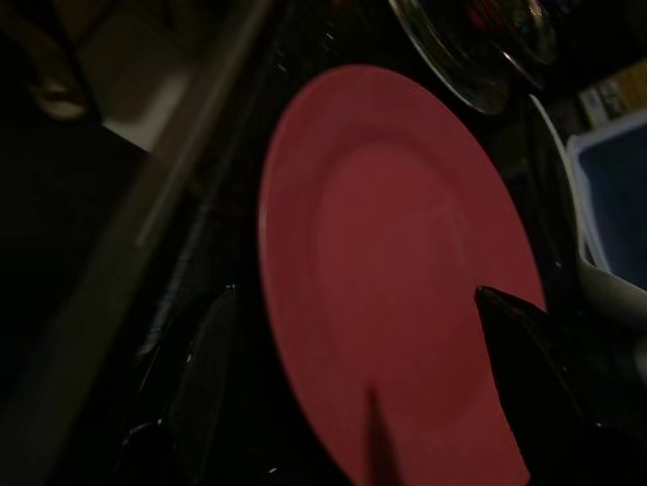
<question>Report the depth value at the plate at <394, 264>. Use m. No need to be exact.</question>
<answer>0.20 metres</answer>
<question>Could you figure out which of the spot at pixel <500, 215> and the spot at pixel <411, 457> is farther away?</question>
<answer>The spot at pixel <500, 215></answer>
<question>Is the spot at pixel <307, 241> farther from the camera than the spot at pixel <452, 123>, or is it the other way around?</question>
<answer>The spot at pixel <452, 123></answer>
<question>What is the direct line distance between the spot at pixel <371, 48> and the spot at pixel <452, 123> (m)? No need to be exact.</question>
<answer>0.07 metres</answer>
<question>Please report the distance between the lens and the spot at pixel <371, 48>. Use m. No need to be exact.</question>
<answer>0.26 metres</answer>
<question>How far does the spot at pixel <305, 167> lie from the point of view of this shot (m)? No need to be exact.</question>
<answer>0.16 metres</answer>
<question>what is distance of the spot at pixel <472, 239> to the camera
Use m. No need to be exact.</question>
<answer>0.26 metres</answer>
